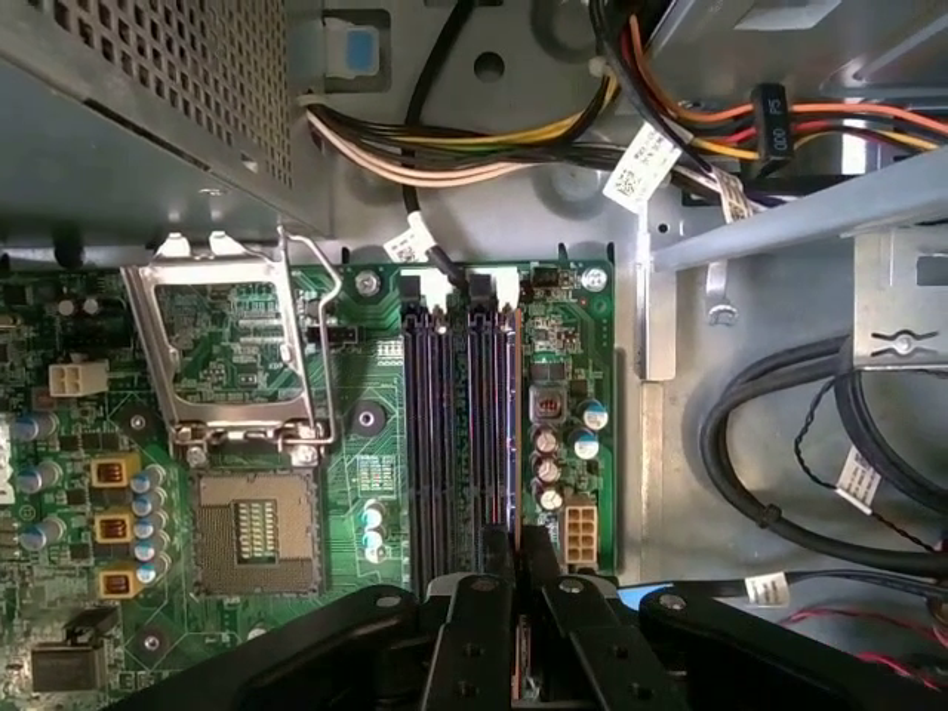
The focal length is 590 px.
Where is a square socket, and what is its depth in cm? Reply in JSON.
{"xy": [259, 535], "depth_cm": 19.2}
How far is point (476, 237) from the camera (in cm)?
19.6
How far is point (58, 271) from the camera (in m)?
0.186
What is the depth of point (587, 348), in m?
0.189
